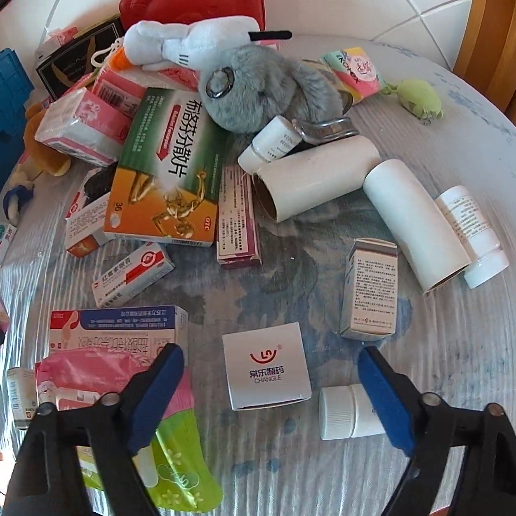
The width of the white Changle box @ (267, 371) is 36 mm.
The green-orange medicine box @ (170, 173) is at a depth of 171 mm.
The camera sees the white Changle box @ (267, 371) at a depth of 105 mm.
The small white bottle sits 120 mm from the camera.
